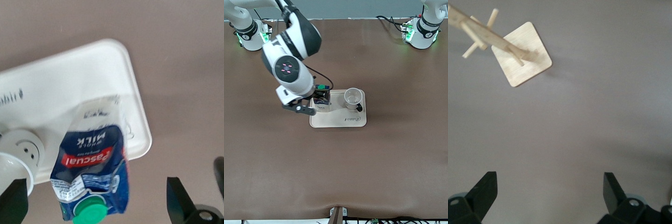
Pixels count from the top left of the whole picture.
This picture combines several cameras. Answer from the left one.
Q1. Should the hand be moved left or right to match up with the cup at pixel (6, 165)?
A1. Left.

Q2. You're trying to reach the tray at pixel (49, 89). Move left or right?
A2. Left.

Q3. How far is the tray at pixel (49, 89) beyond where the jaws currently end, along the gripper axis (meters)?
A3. ~0.240 m.

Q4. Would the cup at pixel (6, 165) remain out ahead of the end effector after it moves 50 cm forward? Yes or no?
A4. No.

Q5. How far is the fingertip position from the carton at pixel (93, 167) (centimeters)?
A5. ~5.3 cm.

